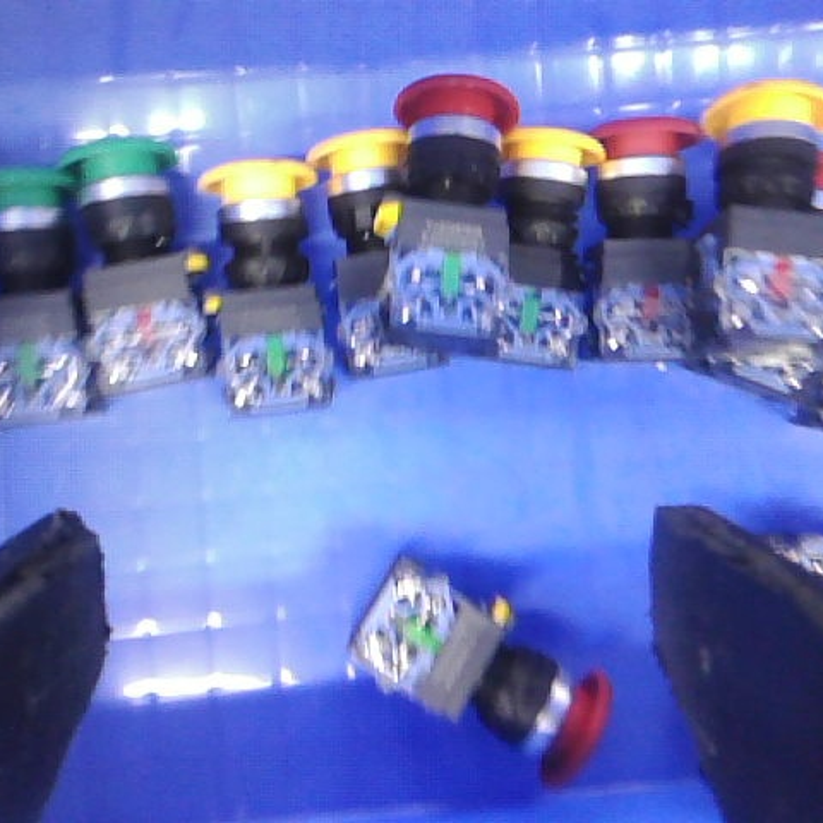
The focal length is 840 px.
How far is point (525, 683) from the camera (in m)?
0.260
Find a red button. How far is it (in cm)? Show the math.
Location: (470, 95)
Opposite edges: (397, 99), (518, 105)
Span in pixels = sqrt((518 - 397)^2 + (105 - 99)^2) = 121 px
True span ≈ 3.6 cm
Distance from the camera = focal length * true span / span in pixels = 840 * 3.6 / 121 = 25.0 cm
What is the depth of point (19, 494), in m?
0.282
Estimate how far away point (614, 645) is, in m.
0.286
